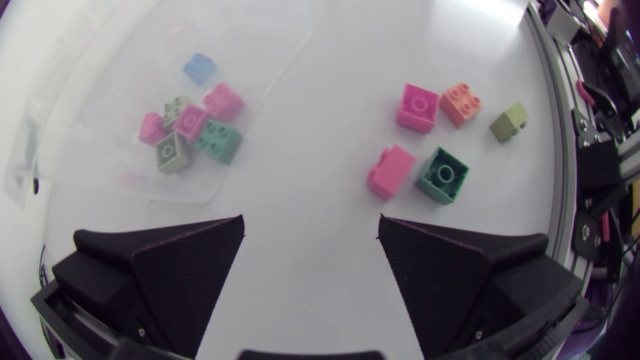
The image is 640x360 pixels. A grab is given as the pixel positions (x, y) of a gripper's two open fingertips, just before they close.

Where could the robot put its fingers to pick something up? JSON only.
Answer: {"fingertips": [[181, 97], [218, 49]]}

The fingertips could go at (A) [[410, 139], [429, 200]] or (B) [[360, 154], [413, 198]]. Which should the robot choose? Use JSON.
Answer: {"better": "B", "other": "slips"}

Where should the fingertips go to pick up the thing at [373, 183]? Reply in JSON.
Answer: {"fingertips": [[364, 165], [410, 186]]}

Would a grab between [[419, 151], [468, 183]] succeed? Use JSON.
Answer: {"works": true}

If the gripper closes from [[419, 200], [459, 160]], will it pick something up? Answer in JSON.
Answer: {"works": true}

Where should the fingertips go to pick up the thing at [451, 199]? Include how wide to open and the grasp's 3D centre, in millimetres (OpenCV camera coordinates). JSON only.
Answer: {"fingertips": [[437, 225], [442, 135]], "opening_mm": 76, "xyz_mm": [105, 12, 161]}

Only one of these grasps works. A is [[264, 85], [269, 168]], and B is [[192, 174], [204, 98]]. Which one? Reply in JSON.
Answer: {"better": "B", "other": "misses"}

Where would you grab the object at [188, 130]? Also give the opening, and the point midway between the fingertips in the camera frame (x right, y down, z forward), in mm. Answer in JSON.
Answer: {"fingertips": [[189, 171], [193, 98]], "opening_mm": 90, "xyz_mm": [-127, -33, 216]}

